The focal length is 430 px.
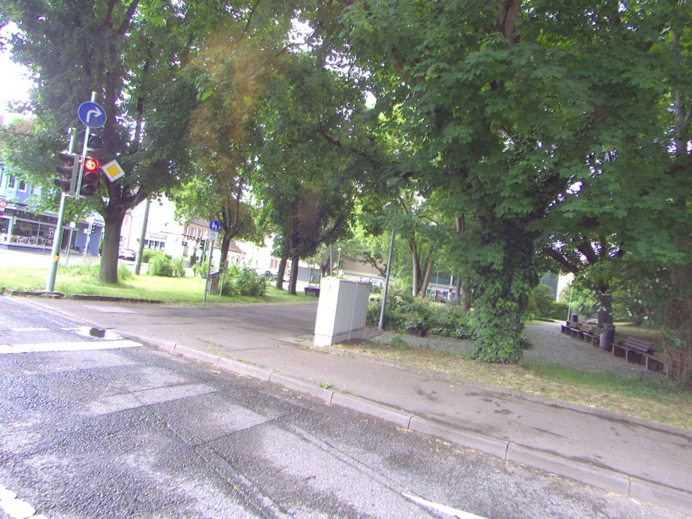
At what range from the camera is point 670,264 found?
225 inches

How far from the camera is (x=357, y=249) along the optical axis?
59.7 metres

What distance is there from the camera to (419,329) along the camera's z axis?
1457 cm

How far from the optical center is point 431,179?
7.86 m

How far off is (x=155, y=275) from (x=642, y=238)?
2915cm

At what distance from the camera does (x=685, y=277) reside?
6.58 meters

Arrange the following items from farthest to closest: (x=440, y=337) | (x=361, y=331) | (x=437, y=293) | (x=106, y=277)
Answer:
(x=437, y=293)
(x=106, y=277)
(x=440, y=337)
(x=361, y=331)

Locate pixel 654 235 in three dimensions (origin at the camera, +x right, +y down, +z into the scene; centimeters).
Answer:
(443, -33, 600)

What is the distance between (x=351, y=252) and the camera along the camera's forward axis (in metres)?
55.2

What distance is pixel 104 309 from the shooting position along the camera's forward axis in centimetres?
1027

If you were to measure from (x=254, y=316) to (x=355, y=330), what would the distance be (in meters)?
4.96

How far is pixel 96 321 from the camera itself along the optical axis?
8426 mm

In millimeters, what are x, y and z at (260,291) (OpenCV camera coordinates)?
(-4478, 1603, 22421)

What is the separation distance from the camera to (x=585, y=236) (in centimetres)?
802

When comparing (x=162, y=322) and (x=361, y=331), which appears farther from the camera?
(x=361, y=331)

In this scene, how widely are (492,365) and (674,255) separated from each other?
3746 mm

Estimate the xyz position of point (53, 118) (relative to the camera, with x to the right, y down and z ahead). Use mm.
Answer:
(-9176, -4254, 13820)

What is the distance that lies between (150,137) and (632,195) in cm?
1142

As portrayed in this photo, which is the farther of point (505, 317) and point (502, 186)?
point (505, 317)

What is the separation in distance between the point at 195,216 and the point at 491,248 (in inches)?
881

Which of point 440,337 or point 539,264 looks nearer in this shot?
point 539,264

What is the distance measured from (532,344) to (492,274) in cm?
830

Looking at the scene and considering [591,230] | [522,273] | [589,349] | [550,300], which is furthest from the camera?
[550,300]
